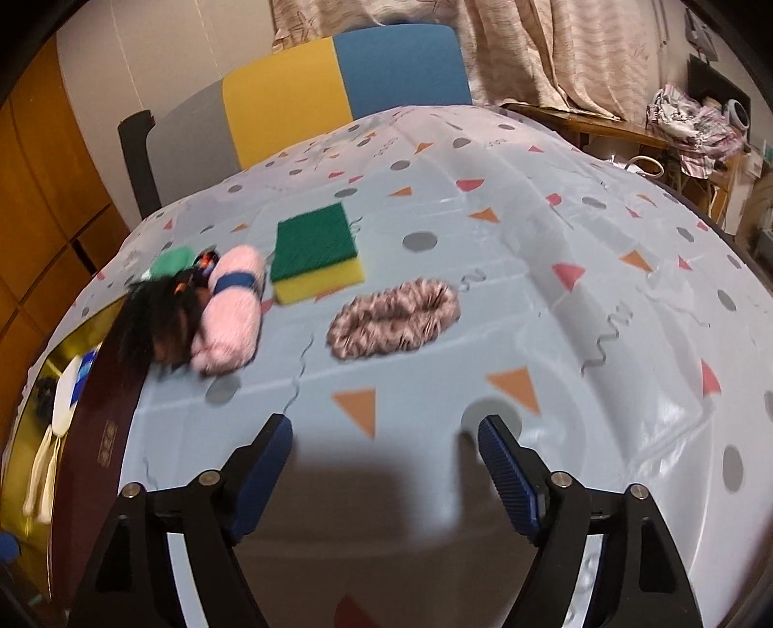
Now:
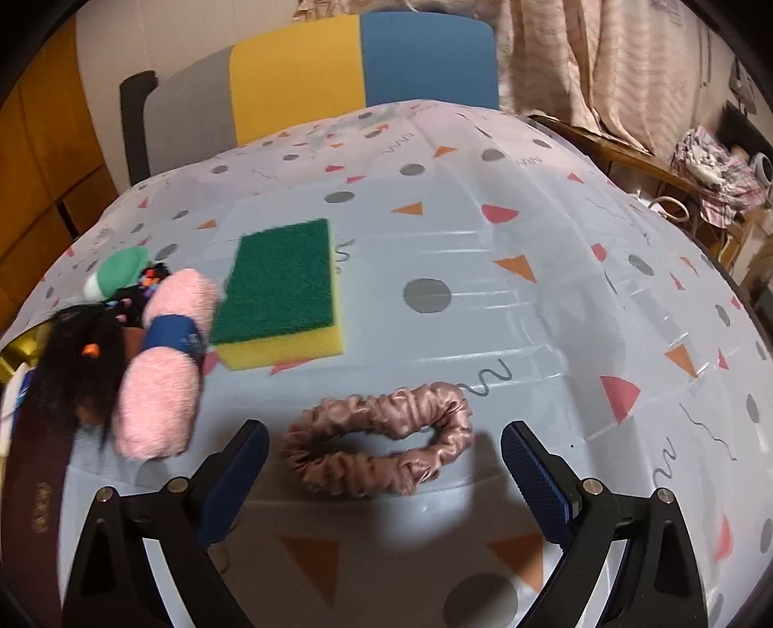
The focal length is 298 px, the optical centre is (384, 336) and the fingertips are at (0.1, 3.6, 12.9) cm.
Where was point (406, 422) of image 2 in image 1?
[412, 302]
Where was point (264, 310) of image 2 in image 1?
[306, 256]
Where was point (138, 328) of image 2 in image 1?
[205, 288]
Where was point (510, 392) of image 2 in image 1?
[486, 288]
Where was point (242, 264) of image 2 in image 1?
[284, 235]
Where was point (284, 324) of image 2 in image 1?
[323, 260]
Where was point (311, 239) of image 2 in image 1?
[332, 214]
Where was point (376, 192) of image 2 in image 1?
[373, 185]
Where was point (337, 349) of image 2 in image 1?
[360, 278]
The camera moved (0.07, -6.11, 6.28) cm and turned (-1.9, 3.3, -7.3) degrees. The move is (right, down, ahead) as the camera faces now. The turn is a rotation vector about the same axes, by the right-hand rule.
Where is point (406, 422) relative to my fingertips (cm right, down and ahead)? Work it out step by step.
Same point in image 1: (412, 302)
Lens distortion: small
With the camera's turn undone = (412, 302) rotated by (1.9, -3.3, 7.3) degrees = (400, 295)
Disparity in y = 295 − 422 = -127 px
Pixels from centre = 295 − 336 = -41 px
Depth = (focal length × move down − pixels from centre × move ahead) ÷ disparity = (298 × (-6.11) − (-41) × 6.28) ÷ (-127) = (-1820.78 − (-257.48)) ÷ (-127) = -1563.3 ÷ (-127) = 12.3 cm
Right of the camera ≈ 1.0 cm
Down from the camera ≈ 3.7 cm
Offset = (right, down, depth) − fingertips = (1.0, 3.7, 12.3) − (0.1, 3.6, 12.9) = (0.9, 0.1, -0.6) cm
Is that point where the fingertips would close? yes
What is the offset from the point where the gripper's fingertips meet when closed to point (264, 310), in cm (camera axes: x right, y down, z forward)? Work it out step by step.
Same point in image 1: (306, 256)
Lens distortion: small
With the camera's turn undone = (306, 256) rotated by (1.9, -3.3, 7.3) degrees = (298, 233)
Disparity in y = 233 − 310 = -77 px
Pixels from centre = 233 − 336 = -103 px
Depth = (focal length × move down − pixels from centre × move ahead) ÷ disparity = (298 × (-6.11) − (-103) × 6.28) ÷ (-77) = (-1820.78 − (-646.84)) ÷ (-77) = -1173.94 ÷ (-77) = 15.2 cm
Right of the camera ≈ -6.5 cm
Down from the camera ≈ -1.4 cm
Offset = (right, down, depth) − fingertips = (-6.5, -1.4, 15.2) − (0.1, 3.6, 12.9) = (-6.6, -5.0, 2.3) cm
Is that point where the fingertips would close? no
